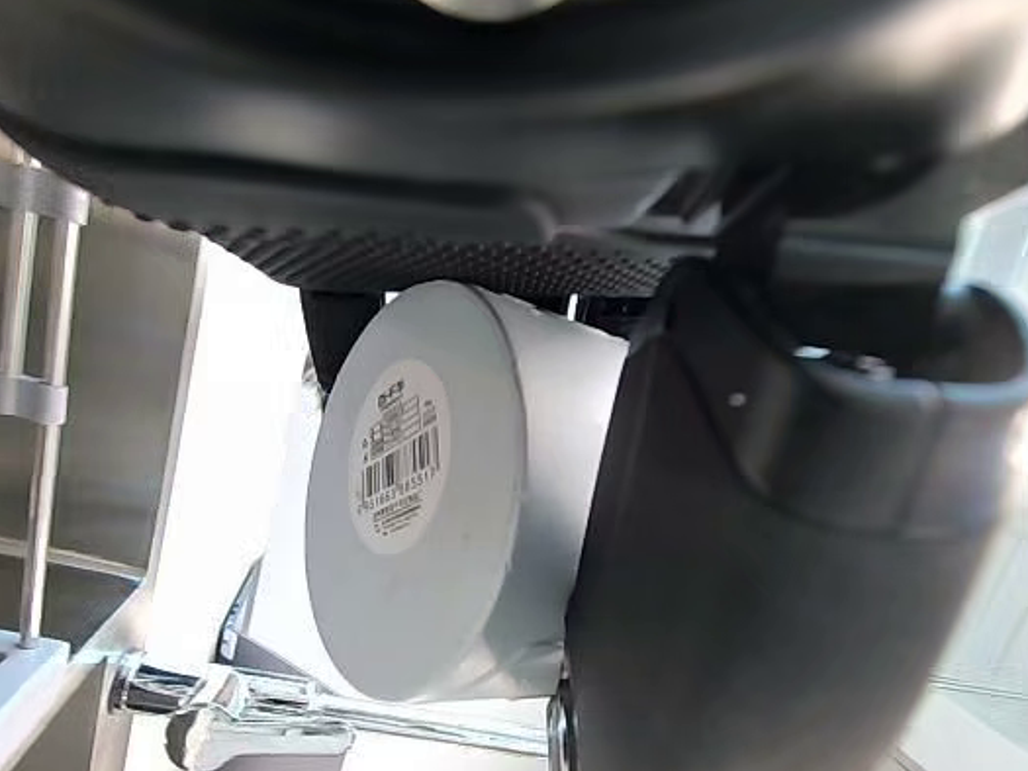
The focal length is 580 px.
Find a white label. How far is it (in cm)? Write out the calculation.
Position in the image: (400, 449)
Edges: (399, 362), (399, 550)
Apparent size = 550 - 362 = 188 px
True size ≈ 3.0 cm
Depth = focal length * true size / apparent size = 580 * 3.0 / 188 = 9.3 cm
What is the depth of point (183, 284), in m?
0.339
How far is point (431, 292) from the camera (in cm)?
9.3
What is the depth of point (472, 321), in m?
0.084
